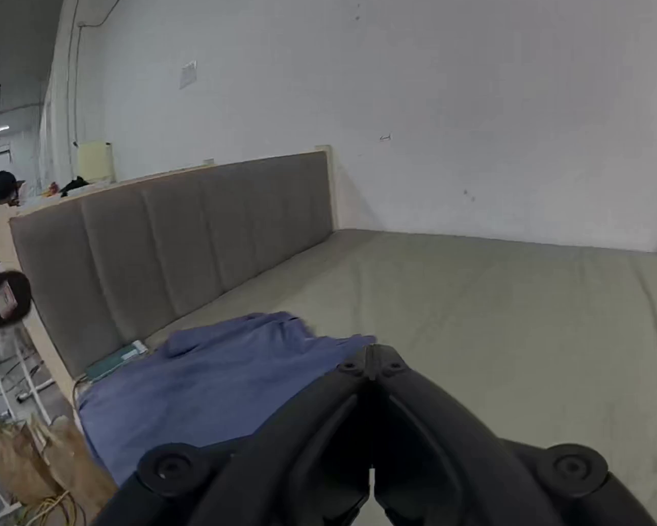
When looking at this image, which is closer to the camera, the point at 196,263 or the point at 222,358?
the point at 222,358

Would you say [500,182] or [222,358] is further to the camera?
[500,182]

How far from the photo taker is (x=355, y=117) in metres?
1.091

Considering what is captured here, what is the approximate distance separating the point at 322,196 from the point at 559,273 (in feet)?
3.012

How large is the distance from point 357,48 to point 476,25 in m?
0.491

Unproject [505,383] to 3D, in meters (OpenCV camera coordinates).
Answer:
(0.271, 0.202, 0.380)

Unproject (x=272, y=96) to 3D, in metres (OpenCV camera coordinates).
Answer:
(-0.306, -0.811, 1.271)

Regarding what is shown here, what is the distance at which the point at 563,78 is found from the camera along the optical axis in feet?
1.979

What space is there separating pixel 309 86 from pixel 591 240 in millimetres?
1341

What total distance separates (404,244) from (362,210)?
0.951 ft

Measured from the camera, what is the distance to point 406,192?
1.100 meters

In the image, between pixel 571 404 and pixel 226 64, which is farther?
pixel 226 64

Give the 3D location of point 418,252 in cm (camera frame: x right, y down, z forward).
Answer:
(29.9, -3.3, 93.9)

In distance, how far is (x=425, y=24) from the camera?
0.782 metres

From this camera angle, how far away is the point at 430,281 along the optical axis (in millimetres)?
741

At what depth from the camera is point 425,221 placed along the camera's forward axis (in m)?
1.102

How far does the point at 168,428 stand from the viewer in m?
0.378

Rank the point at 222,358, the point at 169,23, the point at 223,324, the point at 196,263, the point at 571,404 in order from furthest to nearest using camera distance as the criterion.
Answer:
the point at 169,23 → the point at 196,263 → the point at 223,324 → the point at 222,358 → the point at 571,404

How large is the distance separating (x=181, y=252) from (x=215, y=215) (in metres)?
0.144

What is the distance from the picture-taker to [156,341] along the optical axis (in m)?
0.611

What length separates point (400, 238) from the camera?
3.620 ft

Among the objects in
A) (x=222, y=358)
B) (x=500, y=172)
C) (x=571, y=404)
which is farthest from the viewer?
(x=500, y=172)

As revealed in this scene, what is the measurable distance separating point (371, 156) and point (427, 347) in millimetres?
859
